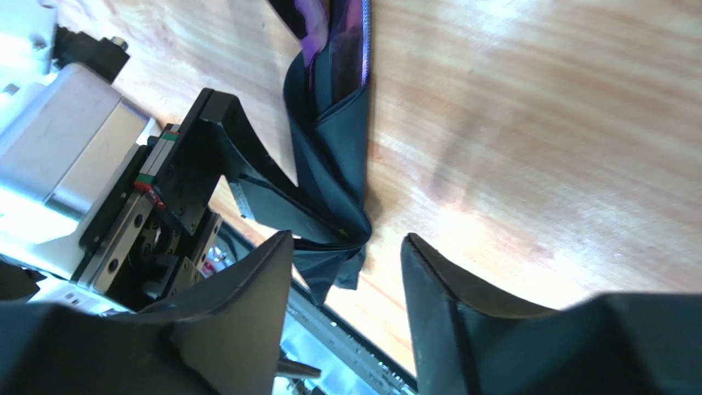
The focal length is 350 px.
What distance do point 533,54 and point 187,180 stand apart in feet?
0.487

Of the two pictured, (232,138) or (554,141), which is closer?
(554,141)

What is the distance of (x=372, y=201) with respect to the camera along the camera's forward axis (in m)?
0.207

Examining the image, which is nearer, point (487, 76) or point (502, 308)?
point (502, 308)

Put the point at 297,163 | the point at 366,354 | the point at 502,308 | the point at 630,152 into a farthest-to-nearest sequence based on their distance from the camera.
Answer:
the point at 366,354 > the point at 297,163 > the point at 630,152 > the point at 502,308

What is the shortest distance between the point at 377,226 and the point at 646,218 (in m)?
0.135

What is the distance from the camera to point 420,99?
0.138 metres

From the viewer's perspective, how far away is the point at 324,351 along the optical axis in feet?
1.790

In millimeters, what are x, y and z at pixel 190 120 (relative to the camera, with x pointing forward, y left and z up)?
(161, 71, 34)

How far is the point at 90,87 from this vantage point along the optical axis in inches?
3.84

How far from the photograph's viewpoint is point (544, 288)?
0.155 m

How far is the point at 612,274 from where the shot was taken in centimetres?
12.7

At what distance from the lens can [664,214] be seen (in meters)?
0.103

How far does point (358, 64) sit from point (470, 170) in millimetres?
63

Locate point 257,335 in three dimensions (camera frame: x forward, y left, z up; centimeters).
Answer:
(9.7, 2.4, -3.8)

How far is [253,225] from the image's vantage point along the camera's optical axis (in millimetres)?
413

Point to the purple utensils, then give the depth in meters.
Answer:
(360,33), 0.137 meters

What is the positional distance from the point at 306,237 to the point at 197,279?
0.070 metres
